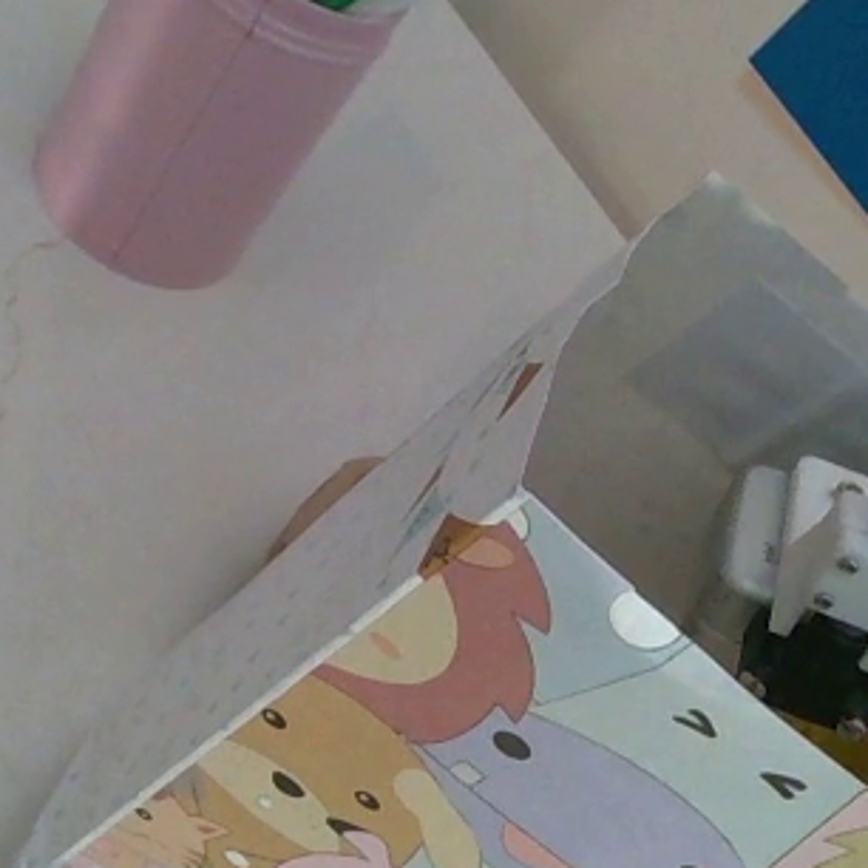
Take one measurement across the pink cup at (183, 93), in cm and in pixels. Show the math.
Physical span ≈ 9.6 cm
Endpoints: (96, 33), (297, 172)
Span in pixels = √((297 − 96)² + (172 − 33)²) = 244 px
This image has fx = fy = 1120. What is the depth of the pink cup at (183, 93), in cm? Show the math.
Depth = focal length × physical span ÷ span in pixels = 1120 × 9.6 ÷ 244 = 44.1 cm
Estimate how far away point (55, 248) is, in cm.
48.2
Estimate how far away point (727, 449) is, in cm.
27.0
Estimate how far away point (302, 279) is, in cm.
56.4
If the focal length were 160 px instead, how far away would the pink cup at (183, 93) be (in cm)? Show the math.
Depth = focal length × physical span ÷ span in pixels = 160 × 9.6 ÷ 244 = 6.3 cm
